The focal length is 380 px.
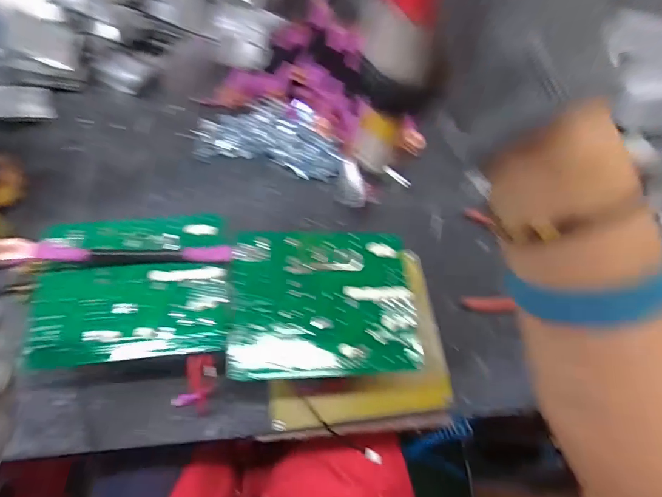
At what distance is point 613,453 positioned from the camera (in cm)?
18.7

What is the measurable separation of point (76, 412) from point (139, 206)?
0.214 metres

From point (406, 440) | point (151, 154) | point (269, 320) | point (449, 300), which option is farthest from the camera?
point (406, 440)

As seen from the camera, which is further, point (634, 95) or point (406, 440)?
point (406, 440)

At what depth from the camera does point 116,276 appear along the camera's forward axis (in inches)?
12.12

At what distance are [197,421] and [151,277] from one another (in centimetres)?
13.7

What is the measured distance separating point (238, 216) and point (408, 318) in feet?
0.746

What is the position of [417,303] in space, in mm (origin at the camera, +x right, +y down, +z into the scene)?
(92, 58, 408)

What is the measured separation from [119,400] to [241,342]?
13.1 centimetres

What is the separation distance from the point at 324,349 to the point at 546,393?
0.152 metres

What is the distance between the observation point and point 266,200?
1.443ft

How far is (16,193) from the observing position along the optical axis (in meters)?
0.372

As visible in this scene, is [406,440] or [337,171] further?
[406,440]

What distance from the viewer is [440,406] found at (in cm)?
36.9

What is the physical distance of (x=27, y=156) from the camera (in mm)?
396

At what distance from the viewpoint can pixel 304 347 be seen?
29.8 cm

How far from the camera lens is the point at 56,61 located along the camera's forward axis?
1.430 ft

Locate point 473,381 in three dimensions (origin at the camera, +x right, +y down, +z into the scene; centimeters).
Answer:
(14.1, 13.2, 38.2)

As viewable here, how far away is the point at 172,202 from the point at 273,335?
0.225 meters

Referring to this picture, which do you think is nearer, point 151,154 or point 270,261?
point 270,261

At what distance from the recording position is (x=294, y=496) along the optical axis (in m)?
0.461

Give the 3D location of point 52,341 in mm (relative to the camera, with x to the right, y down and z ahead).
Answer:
(-220, 73, 285)

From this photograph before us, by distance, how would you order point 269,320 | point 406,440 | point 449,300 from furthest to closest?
point 406,440, point 449,300, point 269,320
